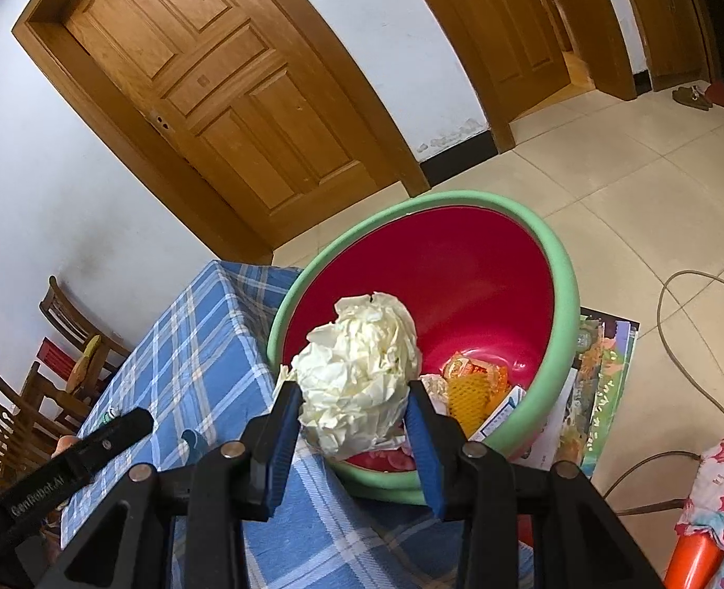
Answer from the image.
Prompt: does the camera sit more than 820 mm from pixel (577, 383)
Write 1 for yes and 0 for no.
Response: 0

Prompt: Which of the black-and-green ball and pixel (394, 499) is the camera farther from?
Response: No black-and-green ball in this image

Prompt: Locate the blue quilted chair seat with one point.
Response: Can't see any blue quilted chair seat

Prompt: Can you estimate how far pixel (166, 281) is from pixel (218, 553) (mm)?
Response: ~1724 mm

